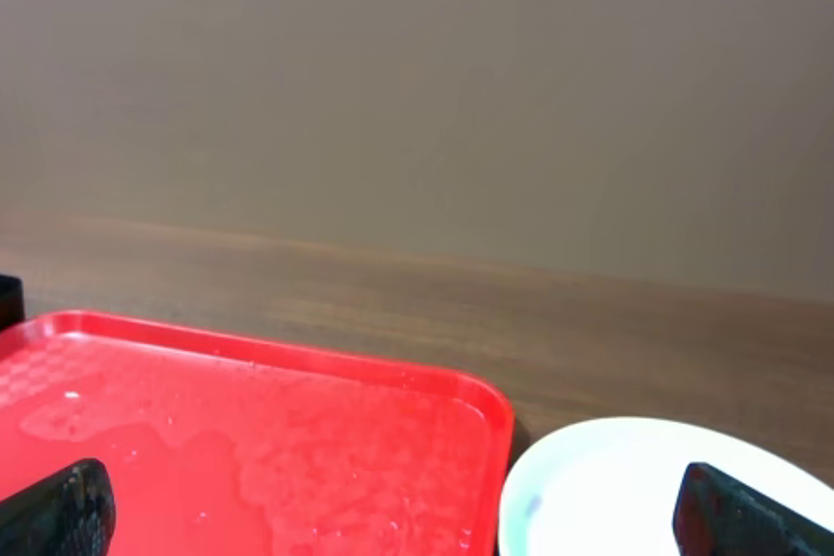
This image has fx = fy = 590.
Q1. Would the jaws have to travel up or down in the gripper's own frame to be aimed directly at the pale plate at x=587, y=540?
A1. Down.

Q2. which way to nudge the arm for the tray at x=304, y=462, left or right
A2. Left.

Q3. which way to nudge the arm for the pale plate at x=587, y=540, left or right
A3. Right.

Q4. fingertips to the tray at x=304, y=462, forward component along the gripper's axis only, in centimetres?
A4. 20.1 centimetres.

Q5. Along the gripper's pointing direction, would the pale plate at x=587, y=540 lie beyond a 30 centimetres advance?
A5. No.

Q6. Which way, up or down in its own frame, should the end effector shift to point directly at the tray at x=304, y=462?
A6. Down.

